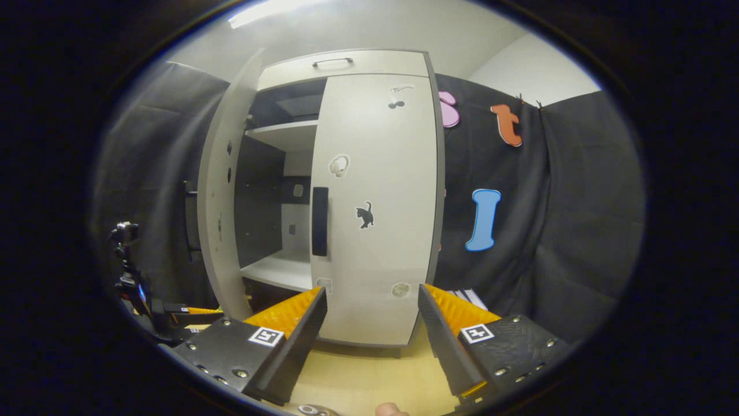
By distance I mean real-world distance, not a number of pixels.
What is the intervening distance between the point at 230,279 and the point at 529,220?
1.202m

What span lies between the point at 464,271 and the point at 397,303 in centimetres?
52.3

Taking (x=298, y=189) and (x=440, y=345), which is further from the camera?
(x=298, y=189)

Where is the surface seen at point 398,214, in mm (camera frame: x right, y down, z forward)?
(56, 5, 355)

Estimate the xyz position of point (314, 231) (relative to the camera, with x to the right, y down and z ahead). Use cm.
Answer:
(-10.8, 4.3, 34.6)

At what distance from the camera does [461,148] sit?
665 mm

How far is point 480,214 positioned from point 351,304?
64.4 centimetres

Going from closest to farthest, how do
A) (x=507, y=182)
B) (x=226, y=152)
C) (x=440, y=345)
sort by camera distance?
(x=440, y=345) → (x=226, y=152) → (x=507, y=182)

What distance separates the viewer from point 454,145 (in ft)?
2.188

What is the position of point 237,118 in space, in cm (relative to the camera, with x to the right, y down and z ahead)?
(-34.7, -27.8, 33.3)

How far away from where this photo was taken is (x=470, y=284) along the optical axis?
73.7 cm

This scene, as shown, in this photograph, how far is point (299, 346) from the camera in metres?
0.071

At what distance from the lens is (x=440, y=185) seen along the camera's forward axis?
0.347 meters

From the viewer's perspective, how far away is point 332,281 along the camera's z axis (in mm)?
378

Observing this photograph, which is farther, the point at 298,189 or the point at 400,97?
the point at 298,189

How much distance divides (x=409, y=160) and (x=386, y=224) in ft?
0.491

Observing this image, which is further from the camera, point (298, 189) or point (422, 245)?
point (298, 189)

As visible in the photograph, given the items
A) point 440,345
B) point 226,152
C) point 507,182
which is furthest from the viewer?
point 507,182

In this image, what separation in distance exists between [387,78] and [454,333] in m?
0.509

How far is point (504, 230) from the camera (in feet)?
2.247

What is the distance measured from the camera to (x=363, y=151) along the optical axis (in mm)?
350

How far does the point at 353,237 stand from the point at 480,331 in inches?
12.44

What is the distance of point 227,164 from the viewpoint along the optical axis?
349mm
